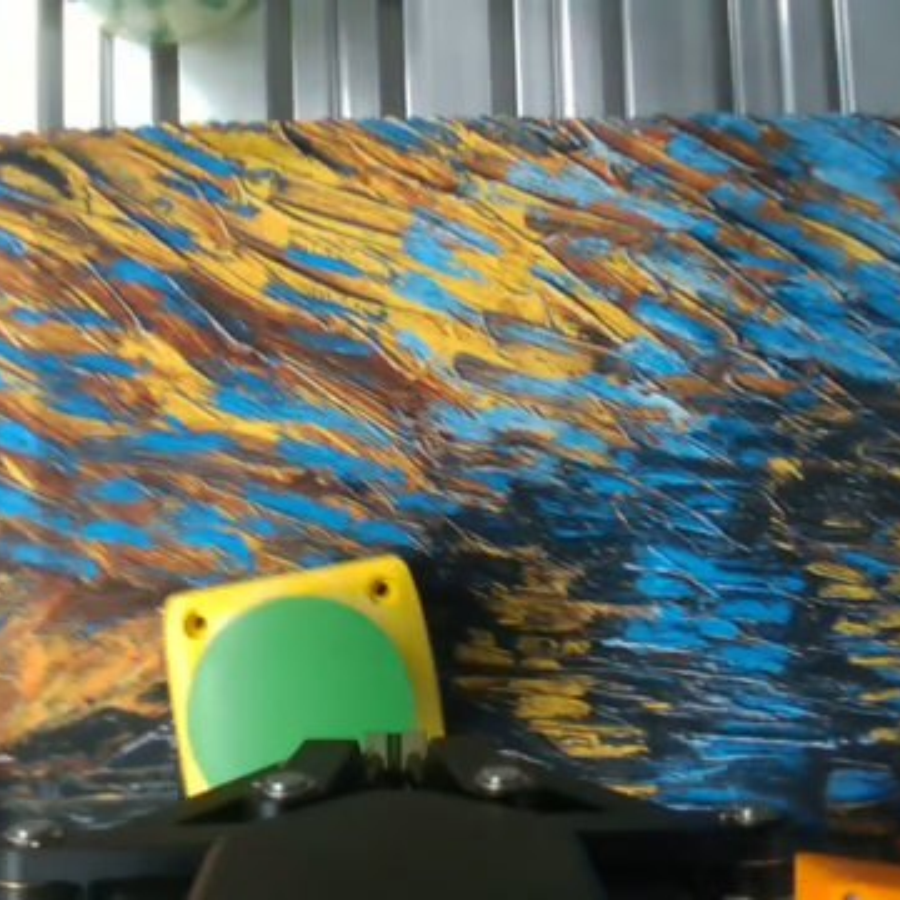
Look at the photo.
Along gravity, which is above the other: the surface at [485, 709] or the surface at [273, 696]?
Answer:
The surface at [273, 696]
